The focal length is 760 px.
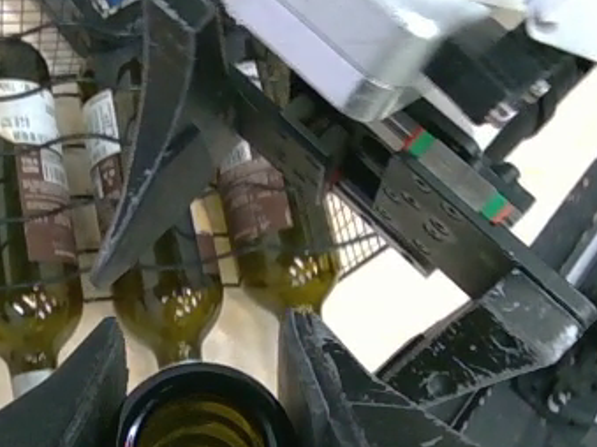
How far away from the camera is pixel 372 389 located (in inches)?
4.10

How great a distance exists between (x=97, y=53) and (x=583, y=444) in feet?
1.58

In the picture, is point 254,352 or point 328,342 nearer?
point 328,342

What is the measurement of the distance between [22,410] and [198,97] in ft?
0.51

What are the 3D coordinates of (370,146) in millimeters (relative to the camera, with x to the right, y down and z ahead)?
(21, -24, 239)

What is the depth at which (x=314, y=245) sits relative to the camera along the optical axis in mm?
528

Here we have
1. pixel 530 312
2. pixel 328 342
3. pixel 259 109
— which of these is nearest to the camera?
pixel 328 342

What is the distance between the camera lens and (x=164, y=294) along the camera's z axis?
1.570 ft

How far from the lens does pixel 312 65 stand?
0.483ft

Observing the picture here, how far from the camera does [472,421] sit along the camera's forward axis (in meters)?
0.61

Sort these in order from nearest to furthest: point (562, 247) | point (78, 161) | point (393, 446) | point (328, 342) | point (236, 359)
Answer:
point (393, 446), point (328, 342), point (78, 161), point (236, 359), point (562, 247)

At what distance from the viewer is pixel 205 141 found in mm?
259

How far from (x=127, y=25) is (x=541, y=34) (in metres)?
0.47

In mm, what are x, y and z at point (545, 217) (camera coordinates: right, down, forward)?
(215, -5, 700)

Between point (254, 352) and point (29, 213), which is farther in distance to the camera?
point (254, 352)

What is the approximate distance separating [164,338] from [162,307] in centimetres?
2.0

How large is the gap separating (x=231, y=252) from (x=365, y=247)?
0.13m

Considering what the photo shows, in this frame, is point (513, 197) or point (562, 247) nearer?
point (513, 197)

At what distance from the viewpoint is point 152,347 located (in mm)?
485

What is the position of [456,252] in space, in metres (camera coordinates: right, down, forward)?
(0.041, 0.008, 0.205)

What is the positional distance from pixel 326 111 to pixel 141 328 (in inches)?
11.08

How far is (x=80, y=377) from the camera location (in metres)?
0.10

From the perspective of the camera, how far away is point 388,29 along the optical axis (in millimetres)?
137
